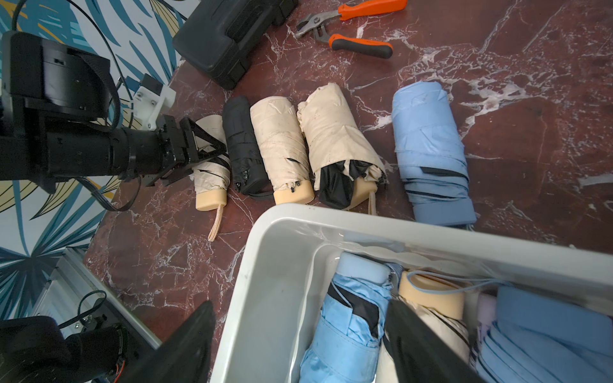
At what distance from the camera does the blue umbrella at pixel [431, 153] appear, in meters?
about 0.229 m
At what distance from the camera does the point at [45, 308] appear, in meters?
about 0.470 m
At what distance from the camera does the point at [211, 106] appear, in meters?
about 0.456 m
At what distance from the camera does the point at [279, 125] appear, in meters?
about 0.312 m
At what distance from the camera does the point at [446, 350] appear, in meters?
about 0.067 m
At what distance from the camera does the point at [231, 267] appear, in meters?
about 0.326 m
